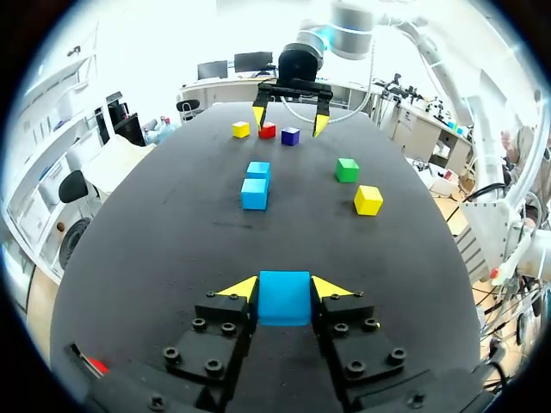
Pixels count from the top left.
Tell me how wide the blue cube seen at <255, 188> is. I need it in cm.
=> Around 3.3 cm, I'd say.
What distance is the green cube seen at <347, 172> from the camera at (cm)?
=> About 28.0 cm.
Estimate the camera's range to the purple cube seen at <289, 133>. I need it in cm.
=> The depth is 36.2 cm.
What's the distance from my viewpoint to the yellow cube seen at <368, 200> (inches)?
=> That's 8.8 in.
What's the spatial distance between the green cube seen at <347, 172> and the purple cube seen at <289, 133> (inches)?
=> Close to 6.2 in.
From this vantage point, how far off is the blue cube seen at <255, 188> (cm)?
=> It's 22.7 cm away.
